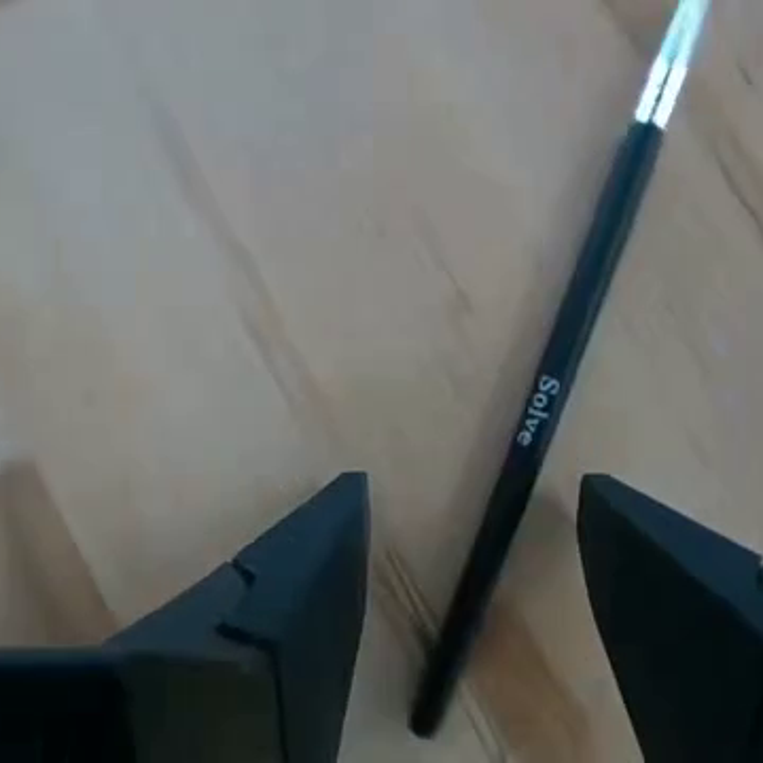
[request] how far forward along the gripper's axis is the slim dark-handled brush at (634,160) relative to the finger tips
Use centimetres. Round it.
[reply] ~2 centimetres
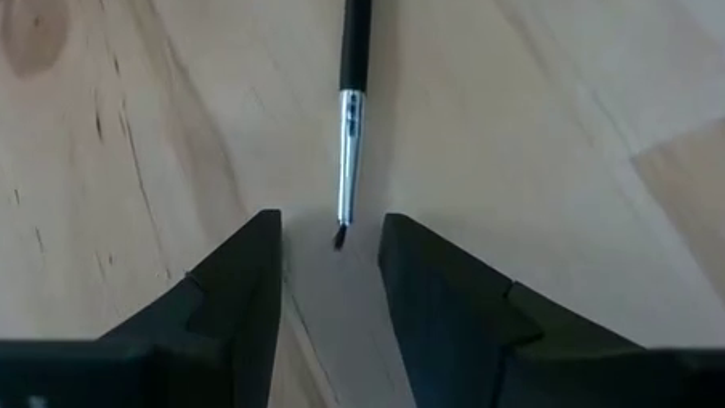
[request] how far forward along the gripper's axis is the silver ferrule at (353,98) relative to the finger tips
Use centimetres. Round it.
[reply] ~2 centimetres
